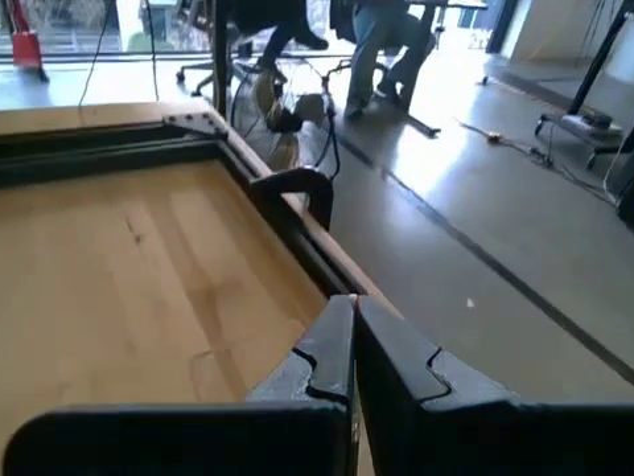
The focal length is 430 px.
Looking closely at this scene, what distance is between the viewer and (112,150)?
0.447 meters

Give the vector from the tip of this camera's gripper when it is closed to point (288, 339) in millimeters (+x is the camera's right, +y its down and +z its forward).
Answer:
(-30, 51, 189)

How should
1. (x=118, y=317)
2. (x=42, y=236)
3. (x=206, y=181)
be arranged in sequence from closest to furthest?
(x=118, y=317) < (x=42, y=236) < (x=206, y=181)

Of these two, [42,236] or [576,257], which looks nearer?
[42,236]

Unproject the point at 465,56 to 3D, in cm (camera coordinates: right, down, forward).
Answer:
(170.1, -208.0, 490.5)

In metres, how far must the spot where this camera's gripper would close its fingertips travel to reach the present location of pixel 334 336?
0.030

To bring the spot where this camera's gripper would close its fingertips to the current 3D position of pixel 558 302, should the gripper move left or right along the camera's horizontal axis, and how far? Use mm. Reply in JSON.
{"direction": "right", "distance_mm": 964}

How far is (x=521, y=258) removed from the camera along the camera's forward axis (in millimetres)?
1944

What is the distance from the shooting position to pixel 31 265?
1.051 ft

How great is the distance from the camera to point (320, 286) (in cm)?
34.0

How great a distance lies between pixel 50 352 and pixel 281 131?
1783mm

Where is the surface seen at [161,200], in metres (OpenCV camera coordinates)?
(-0.148, -0.036, 0.411)

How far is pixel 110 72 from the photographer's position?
2984 millimetres

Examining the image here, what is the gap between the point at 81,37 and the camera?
3168mm

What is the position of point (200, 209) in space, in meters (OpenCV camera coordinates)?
(-0.111, -0.027, 0.408)

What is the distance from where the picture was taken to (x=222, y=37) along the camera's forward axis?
7.243ft

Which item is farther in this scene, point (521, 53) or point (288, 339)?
point (521, 53)

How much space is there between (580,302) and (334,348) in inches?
78.86

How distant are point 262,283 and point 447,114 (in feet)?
10.979

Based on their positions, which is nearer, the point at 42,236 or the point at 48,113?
the point at 42,236

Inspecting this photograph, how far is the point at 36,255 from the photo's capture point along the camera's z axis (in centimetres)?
33.0

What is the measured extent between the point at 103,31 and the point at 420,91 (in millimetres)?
2559

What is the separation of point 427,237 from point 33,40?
2.834 m

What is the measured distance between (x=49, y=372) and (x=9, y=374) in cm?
2.1

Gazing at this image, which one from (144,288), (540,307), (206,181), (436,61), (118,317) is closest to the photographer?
(118,317)

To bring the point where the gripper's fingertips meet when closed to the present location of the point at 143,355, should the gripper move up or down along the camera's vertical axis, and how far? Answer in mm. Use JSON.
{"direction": "down", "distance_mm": 56}

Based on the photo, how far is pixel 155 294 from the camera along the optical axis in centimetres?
31.5
